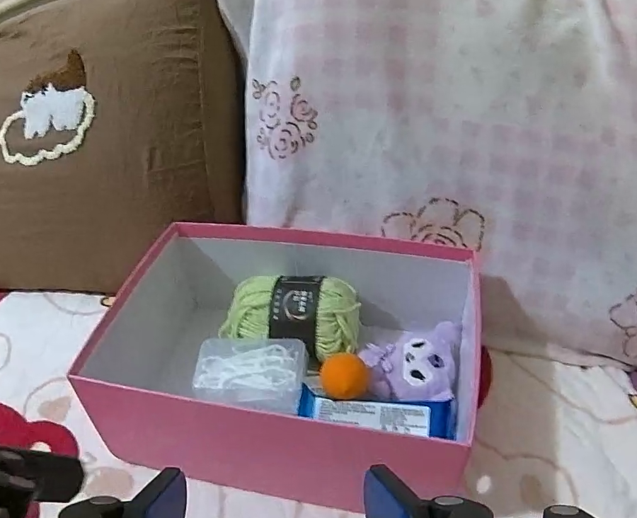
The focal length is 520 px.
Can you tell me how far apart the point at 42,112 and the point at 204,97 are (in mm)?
186

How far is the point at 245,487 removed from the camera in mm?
371

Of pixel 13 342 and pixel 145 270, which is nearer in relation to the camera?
pixel 145 270

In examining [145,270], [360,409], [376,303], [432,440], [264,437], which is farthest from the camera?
[376,303]

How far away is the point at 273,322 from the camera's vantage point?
0.448m

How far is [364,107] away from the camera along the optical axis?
17.12 inches

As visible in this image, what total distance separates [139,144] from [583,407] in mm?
477

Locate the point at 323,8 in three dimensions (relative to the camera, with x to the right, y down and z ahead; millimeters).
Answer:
(8, -211, 407)

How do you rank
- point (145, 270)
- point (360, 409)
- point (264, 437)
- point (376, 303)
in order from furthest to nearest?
point (376, 303), point (145, 270), point (360, 409), point (264, 437)

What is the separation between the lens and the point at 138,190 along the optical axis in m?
0.500

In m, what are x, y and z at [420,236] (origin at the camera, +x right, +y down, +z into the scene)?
(0.090, -0.022, 0.468)

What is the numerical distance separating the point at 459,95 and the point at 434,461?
28.2 cm

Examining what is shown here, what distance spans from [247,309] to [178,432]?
0.139m

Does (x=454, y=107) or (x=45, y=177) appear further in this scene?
(x=45, y=177)

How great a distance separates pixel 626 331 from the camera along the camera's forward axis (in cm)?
42.9

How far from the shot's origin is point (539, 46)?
37.0cm

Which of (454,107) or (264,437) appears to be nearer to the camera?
(264,437)

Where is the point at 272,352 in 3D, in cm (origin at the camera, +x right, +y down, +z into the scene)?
(-3.8, 7.7, 43.6)

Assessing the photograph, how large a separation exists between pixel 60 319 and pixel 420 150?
422 millimetres

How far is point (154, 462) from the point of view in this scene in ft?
1.250

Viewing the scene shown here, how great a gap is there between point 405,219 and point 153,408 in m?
0.268

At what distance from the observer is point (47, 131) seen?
0.506 m

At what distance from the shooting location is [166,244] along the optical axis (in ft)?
1.578
